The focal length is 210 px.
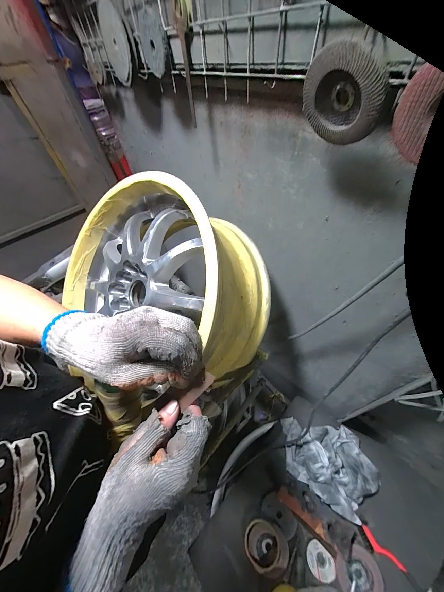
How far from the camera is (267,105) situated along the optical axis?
366 millimetres

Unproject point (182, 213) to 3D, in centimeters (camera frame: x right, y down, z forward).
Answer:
(-8.1, -17.0, 43.6)

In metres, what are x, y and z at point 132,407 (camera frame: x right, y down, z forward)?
(-0.128, 0.159, 0.303)

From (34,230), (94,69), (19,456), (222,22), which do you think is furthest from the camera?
(34,230)

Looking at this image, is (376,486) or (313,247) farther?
(376,486)

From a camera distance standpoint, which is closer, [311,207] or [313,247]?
[311,207]

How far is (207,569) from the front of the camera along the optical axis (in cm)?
47.4

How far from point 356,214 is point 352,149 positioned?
0.094 metres

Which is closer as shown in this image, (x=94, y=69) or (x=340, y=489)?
(x=340, y=489)

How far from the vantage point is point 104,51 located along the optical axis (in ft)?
1.763

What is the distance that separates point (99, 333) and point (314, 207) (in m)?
0.409

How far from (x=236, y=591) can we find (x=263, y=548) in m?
0.088

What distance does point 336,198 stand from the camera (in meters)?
0.360

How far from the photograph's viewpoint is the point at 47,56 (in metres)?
0.835

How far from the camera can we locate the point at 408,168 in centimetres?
26.8

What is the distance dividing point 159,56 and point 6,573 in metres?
0.745

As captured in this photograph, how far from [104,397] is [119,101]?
888 millimetres

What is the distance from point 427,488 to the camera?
0.544m

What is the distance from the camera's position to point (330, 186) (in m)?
0.361

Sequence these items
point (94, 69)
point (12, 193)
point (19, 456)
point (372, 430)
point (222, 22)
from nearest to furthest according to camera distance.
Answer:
point (19, 456) → point (222, 22) → point (94, 69) → point (372, 430) → point (12, 193)

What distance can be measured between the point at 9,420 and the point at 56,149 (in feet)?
4.377

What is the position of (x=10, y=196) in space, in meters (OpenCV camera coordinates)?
(-1.034, -0.484, 1.034)

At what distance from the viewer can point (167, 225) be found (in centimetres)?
43.1
